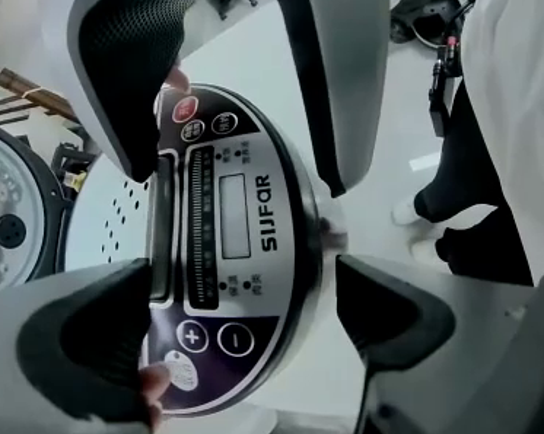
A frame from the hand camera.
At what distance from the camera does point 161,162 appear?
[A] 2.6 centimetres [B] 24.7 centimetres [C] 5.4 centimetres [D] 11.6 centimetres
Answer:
D
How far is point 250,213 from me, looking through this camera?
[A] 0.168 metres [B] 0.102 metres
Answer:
B
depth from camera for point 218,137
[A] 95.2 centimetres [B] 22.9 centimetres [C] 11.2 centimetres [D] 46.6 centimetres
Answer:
C
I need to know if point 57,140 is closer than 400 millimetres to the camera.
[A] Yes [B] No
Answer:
B
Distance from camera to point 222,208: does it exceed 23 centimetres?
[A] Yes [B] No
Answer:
B
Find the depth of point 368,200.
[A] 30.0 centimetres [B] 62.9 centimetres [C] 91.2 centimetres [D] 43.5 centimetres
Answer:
A
